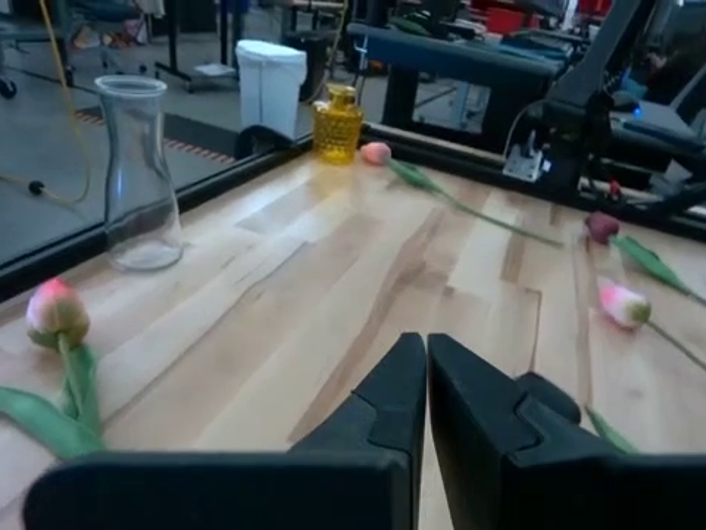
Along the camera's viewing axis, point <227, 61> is 189.6 inches out.
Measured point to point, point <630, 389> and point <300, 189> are 16.2 inches apart.
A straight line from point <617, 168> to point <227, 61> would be 182.8 inches long.
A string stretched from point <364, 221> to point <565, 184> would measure 13.2 inches.
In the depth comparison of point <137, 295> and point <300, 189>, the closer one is point <137, 295>.
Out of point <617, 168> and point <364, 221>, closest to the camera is point <364, 221>.
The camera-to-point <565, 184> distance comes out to 26.6 inches.
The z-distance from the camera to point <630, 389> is 13.5 inches.
